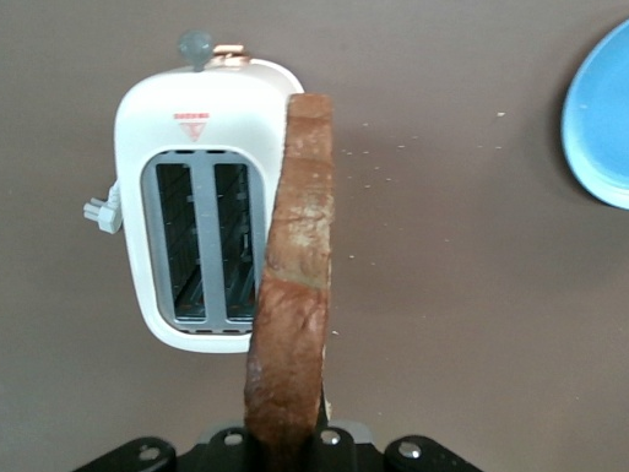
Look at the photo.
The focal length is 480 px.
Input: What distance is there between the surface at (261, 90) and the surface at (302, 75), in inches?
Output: about 6.1 in
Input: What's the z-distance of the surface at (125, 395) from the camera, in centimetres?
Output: about 61.4 cm
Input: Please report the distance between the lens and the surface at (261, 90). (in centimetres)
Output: about 31.7 cm
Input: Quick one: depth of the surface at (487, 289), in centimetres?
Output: about 54.2 cm
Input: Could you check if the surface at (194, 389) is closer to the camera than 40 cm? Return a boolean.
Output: false
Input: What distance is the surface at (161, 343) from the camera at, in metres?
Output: about 0.582 m
